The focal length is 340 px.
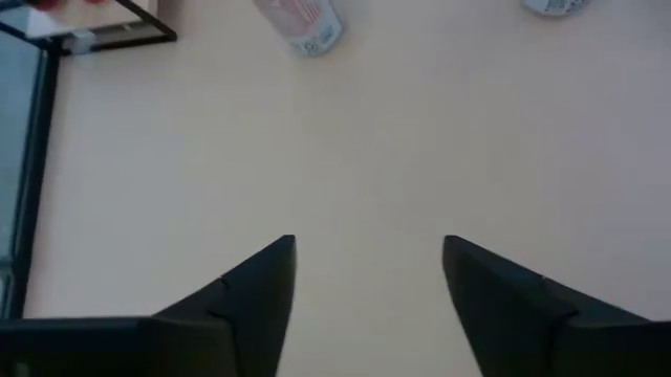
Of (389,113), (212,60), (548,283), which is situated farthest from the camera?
(212,60)

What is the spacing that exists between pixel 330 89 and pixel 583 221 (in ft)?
0.858

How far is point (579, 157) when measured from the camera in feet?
0.956

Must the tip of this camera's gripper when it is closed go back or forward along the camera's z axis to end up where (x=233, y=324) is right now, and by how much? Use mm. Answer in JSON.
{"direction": "back", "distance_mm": 51}

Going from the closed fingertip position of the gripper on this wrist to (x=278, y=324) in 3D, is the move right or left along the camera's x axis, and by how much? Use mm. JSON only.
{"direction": "left", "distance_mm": 25}

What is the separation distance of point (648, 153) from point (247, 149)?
0.367 meters

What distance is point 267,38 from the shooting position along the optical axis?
37.7 centimetres

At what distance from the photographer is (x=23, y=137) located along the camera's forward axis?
1.445 feet

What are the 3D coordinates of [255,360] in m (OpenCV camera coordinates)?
(-0.017, 0.035, 0.071)

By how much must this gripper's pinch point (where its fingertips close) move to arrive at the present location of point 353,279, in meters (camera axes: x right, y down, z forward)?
(0.004, 0.063, 0.210)

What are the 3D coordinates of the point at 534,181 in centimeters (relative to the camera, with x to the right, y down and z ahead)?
(17.2, -0.9, 29.7)

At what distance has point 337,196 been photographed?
335 millimetres

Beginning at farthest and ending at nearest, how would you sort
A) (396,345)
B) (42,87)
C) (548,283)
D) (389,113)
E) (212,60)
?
(42,87) → (212,60) → (389,113) → (396,345) → (548,283)

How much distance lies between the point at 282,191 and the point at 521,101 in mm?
243

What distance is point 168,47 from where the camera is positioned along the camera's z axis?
1.335 ft

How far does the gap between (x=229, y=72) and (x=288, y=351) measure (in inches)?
11.97

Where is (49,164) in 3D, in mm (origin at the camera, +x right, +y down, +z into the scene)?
(-369, -35, 428)

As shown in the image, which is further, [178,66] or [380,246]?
[178,66]

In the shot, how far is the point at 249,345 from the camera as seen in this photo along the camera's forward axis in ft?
0.218

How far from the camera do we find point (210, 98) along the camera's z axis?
38.5 centimetres

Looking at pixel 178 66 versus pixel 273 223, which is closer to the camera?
pixel 273 223

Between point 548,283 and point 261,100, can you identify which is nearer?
point 548,283

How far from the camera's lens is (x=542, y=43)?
31.1 centimetres

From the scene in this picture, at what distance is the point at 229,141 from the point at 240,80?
0.071 m

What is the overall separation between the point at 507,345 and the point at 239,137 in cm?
34.3

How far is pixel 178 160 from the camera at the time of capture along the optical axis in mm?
384

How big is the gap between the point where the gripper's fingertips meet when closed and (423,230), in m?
0.214
